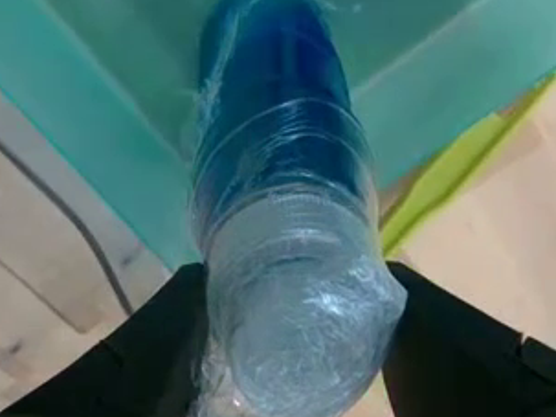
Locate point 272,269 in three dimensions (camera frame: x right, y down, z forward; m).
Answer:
(-0.001, 0.009, 0.086)

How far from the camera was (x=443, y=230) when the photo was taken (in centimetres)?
27.2

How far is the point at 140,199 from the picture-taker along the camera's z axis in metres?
0.252

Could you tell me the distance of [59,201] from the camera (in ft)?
0.817

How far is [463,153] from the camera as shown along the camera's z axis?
24.6 cm

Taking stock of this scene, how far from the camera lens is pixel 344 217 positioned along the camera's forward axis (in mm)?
93

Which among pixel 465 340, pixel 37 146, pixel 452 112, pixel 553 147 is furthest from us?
pixel 553 147

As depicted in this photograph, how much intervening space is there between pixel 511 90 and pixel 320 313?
127 mm

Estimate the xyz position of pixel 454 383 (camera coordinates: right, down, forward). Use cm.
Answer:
(2.2, 2.2, 7.5)

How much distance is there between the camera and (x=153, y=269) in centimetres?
26.7

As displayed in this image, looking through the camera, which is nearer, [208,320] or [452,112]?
[208,320]

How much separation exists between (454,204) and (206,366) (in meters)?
0.200

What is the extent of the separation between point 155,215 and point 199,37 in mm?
78

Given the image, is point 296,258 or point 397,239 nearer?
point 296,258

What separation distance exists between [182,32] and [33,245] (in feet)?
0.374

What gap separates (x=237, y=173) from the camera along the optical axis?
0.106 m

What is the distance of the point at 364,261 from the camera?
0.282ft

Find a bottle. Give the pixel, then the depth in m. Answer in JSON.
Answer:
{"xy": [281, 217], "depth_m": 0.092}
